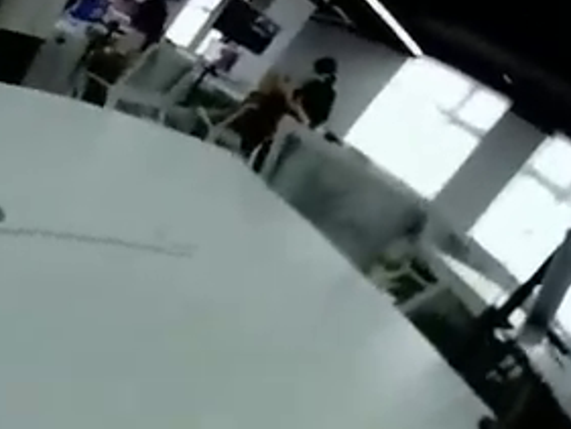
From where this photo was taken, how far away is the surface at x=462, y=163? [feet] No need to be exact. Don't use digits.
fifteen feet
What's the length of the vector from the surface at x=70, y=326 to the surface at x=454, y=210? [feet] No need to be exact. Don't use digits.
fifteen feet
How much distance separates the camera from the surface at x=462, y=68? [feet] No need to be exact. Don't use digits.
sixteen feet
If you measured from the camera, would the surface at x=454, y=210 or the surface at x=70, y=326 be closer?
the surface at x=70, y=326
